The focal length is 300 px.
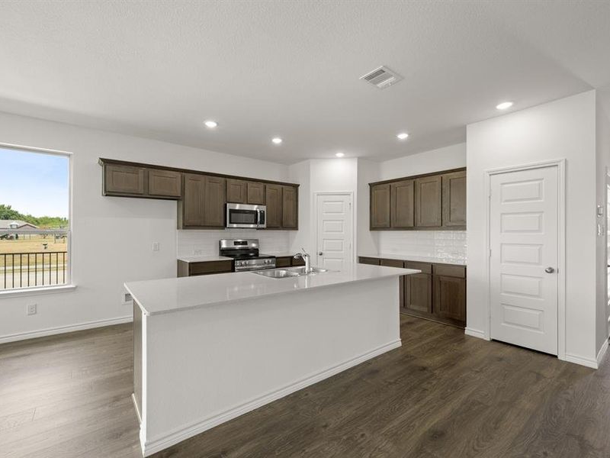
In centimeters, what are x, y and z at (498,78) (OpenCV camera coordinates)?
(174, -136, 275)

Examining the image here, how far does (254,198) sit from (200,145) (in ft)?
4.08

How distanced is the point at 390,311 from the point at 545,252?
5.74 ft

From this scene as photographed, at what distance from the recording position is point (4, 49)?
86.7 inches

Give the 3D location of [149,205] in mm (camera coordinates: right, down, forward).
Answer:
(-2409, -359, 4483)

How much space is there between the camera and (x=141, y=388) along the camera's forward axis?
1.96 m

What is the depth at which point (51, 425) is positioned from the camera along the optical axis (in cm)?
197

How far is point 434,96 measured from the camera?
10.2ft

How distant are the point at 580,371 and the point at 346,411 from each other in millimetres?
2420

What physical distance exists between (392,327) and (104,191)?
4.16m

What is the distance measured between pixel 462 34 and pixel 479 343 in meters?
3.24

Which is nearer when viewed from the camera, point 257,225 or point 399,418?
point 399,418

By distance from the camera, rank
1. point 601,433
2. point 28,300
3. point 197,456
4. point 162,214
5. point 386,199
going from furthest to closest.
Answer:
1. point 386,199
2. point 162,214
3. point 28,300
4. point 601,433
5. point 197,456

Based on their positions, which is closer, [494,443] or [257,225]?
[494,443]

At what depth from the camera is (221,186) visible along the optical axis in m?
4.93

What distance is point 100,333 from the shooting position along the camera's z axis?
3761mm

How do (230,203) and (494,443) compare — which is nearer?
(494,443)

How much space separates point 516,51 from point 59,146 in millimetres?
5058

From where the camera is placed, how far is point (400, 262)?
4.95m

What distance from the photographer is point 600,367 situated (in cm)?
303

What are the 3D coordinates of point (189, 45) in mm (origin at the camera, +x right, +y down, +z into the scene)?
(-873, -1380, 2201)

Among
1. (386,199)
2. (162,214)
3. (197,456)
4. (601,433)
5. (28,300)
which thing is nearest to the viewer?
(197,456)

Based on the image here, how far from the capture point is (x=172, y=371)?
6.24 ft
